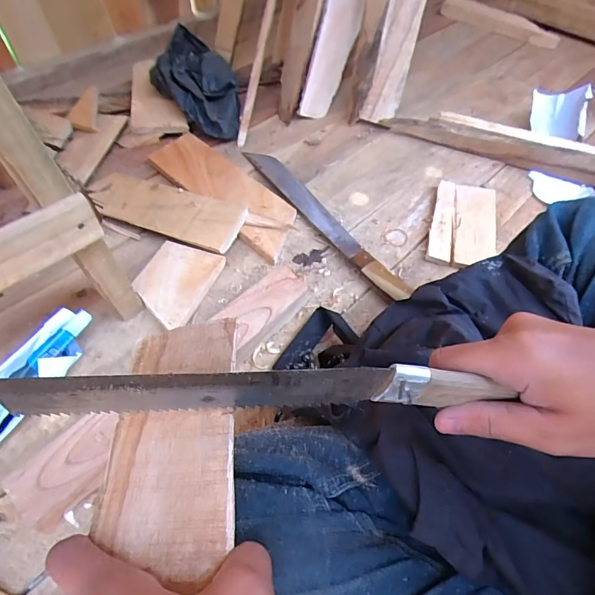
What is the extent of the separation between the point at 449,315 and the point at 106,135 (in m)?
0.668

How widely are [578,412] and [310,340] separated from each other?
0.357 metres

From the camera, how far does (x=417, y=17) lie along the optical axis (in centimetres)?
80.0

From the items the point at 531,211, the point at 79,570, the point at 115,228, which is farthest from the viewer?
the point at 531,211

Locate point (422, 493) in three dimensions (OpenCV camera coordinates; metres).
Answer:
(0.068, 0.107, 0.234)

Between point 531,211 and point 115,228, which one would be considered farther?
point 531,211

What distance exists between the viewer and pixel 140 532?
20.6 cm

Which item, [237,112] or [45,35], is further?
[45,35]

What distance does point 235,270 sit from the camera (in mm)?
611

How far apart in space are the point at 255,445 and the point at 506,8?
55.77 inches

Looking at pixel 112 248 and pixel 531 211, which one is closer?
pixel 112 248

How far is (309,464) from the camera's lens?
0.828ft

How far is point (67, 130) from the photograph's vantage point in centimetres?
75.0

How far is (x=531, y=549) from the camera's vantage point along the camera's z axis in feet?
0.834

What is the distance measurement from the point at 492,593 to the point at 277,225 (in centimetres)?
49.9

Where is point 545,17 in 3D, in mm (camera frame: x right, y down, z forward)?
(665, -751, 1154)

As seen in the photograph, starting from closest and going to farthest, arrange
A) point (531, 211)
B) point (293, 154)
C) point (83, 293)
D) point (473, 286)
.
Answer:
1. point (473, 286)
2. point (83, 293)
3. point (531, 211)
4. point (293, 154)

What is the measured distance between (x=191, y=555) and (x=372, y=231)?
551 millimetres

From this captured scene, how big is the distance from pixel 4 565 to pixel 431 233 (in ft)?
2.102

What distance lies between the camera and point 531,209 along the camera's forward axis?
0.719m

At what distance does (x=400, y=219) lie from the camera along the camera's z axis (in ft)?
2.285

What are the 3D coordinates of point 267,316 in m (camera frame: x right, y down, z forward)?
(-0.037, 0.023, 0.535)

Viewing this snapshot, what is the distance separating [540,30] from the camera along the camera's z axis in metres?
1.127
